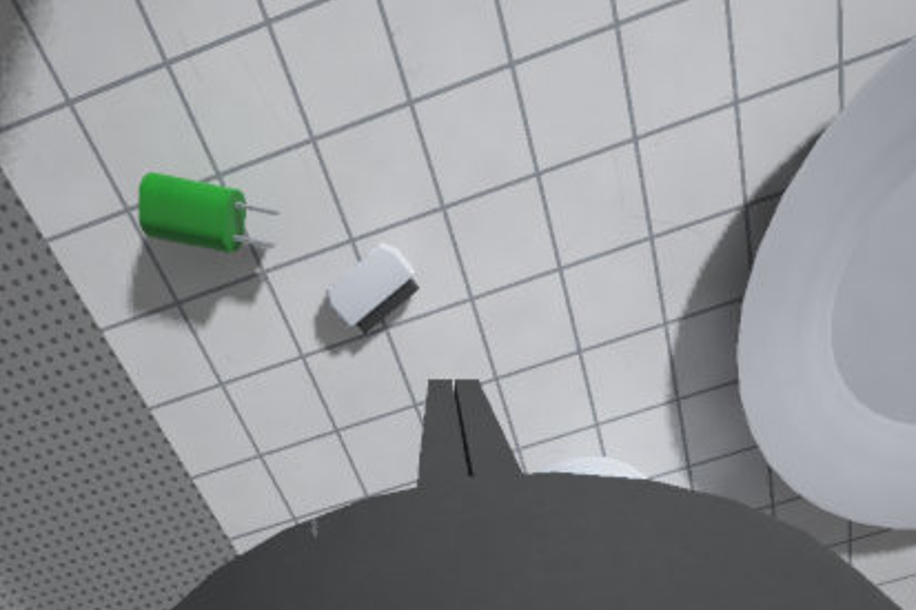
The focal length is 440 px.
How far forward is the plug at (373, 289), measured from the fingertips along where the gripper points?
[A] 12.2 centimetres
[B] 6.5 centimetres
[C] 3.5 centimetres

B

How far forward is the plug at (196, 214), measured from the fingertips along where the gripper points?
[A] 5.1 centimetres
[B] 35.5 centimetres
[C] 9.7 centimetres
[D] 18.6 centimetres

A

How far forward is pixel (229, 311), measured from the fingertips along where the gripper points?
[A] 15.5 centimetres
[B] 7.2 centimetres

B

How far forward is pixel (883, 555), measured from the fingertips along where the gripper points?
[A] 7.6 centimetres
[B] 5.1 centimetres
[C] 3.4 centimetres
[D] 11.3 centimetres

A

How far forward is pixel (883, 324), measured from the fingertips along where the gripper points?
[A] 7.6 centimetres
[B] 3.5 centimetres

A

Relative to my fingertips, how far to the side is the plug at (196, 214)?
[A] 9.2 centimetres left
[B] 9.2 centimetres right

A

